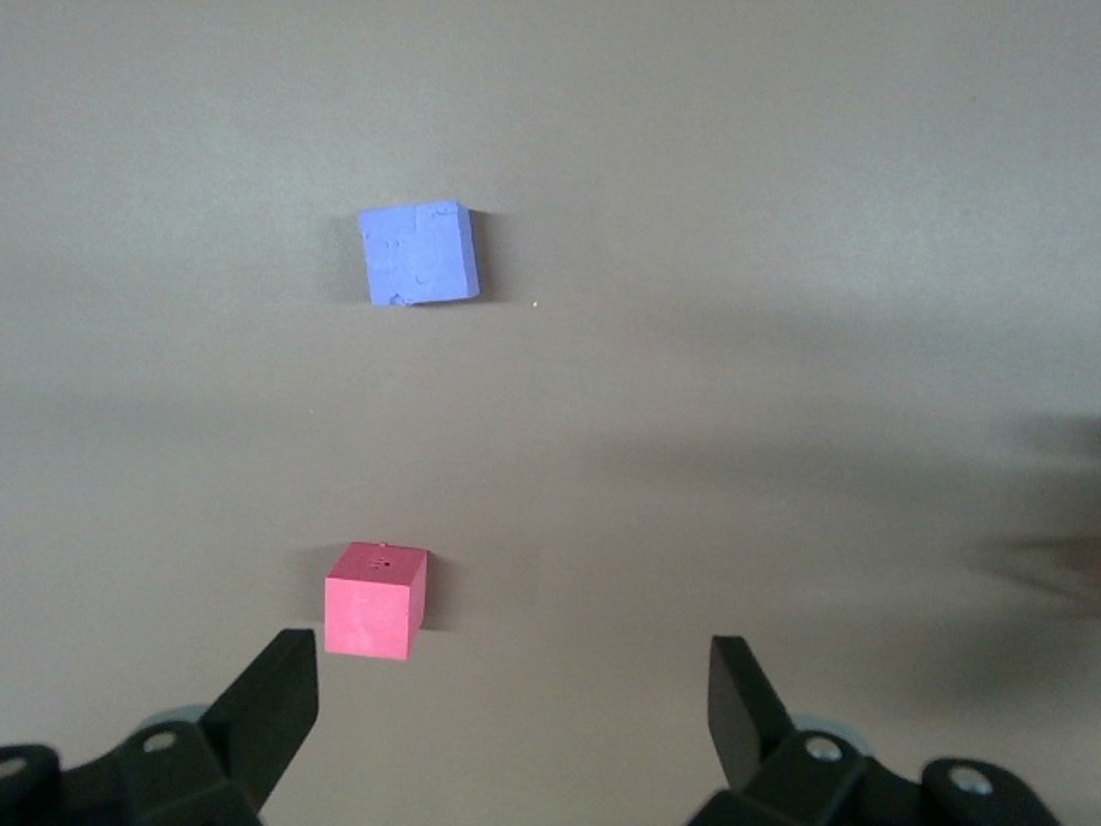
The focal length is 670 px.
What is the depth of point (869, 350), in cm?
47.9
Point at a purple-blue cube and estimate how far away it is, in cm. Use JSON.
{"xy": [418, 245], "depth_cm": 41.0}
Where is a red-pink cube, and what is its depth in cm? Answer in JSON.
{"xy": [375, 580], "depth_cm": 46.7}
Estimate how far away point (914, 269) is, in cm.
46.6
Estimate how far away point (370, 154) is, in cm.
45.3
